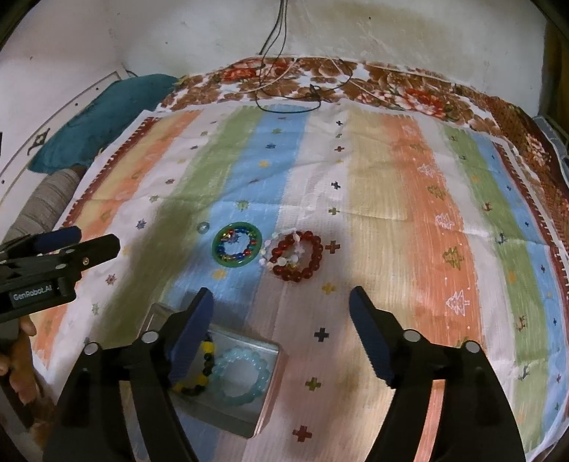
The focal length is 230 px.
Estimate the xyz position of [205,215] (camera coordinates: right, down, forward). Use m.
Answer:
(-0.126, -0.025, 0.349)

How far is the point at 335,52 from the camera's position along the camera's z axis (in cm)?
64.9

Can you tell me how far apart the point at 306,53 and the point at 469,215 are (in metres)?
0.799

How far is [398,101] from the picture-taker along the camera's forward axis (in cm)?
55.4

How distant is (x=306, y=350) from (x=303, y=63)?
890 mm

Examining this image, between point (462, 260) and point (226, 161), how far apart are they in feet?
1.489

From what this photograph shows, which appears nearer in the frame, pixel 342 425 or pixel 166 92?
pixel 342 425

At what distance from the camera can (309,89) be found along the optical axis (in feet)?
2.029

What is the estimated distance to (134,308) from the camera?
253 millimetres

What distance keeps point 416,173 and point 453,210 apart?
10.2cm

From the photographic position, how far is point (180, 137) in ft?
1.723

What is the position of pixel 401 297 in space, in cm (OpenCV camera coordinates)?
(14.3, 8.0, 24.2)

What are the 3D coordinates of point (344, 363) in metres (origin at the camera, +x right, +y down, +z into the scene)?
(0.063, 0.139, 0.204)

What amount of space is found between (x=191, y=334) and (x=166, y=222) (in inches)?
12.52

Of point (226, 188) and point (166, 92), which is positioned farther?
point (166, 92)

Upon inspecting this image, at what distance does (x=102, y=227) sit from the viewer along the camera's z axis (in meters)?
0.356

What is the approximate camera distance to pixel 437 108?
525 mm

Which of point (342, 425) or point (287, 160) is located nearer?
point (342, 425)

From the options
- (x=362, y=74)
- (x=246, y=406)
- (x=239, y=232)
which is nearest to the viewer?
(x=246, y=406)

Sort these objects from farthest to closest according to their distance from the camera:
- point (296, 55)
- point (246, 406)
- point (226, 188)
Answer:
point (296, 55), point (226, 188), point (246, 406)

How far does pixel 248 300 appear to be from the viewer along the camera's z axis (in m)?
0.261

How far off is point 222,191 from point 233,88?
1.732 feet

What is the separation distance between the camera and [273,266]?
0.927ft
